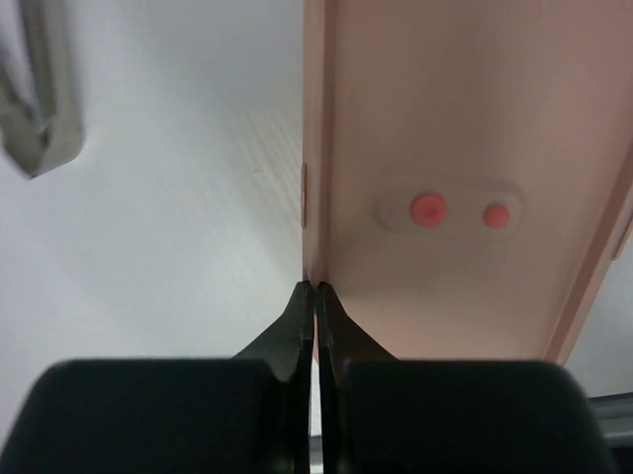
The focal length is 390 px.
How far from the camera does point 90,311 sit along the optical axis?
0.778 feet

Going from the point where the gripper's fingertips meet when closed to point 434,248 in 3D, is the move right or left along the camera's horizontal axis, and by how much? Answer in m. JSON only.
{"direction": "right", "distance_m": 0.044}

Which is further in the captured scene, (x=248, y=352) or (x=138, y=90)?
(x=138, y=90)

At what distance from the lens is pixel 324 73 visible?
122 mm

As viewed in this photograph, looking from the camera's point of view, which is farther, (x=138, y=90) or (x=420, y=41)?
(x=138, y=90)

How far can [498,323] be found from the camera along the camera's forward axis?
15.5cm

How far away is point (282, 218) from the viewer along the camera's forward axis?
17.8cm

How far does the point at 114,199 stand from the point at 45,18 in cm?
7.9

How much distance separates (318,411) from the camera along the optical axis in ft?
0.160

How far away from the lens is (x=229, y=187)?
0.176m

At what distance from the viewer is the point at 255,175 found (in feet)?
0.560

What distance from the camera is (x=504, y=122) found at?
12.2cm

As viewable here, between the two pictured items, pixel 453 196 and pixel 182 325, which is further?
pixel 182 325

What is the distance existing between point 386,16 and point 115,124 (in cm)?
12.7

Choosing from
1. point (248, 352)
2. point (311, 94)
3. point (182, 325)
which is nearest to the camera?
point (248, 352)

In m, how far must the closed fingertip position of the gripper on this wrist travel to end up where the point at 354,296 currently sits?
0.016

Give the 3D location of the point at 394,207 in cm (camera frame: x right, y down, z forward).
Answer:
(2.6, -1.2, 13.7)

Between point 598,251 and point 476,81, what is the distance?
7.8 centimetres

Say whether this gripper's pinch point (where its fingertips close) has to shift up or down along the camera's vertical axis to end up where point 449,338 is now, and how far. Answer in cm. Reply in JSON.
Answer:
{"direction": "down", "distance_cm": 2.1}

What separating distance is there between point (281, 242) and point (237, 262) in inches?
1.09

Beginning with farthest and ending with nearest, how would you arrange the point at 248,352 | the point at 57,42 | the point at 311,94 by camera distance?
the point at 57,42
the point at 311,94
the point at 248,352

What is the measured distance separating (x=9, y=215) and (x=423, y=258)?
0.223 metres

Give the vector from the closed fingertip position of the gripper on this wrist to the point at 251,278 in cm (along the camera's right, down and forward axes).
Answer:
(-3.3, 0.0, 5.0)

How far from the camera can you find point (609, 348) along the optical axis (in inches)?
6.83

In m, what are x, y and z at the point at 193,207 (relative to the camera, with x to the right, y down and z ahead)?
(-0.061, -0.016, 0.185)

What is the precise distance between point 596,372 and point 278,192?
17.3cm

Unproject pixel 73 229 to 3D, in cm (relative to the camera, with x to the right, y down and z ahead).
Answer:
(-13.4, -0.6, 20.8)
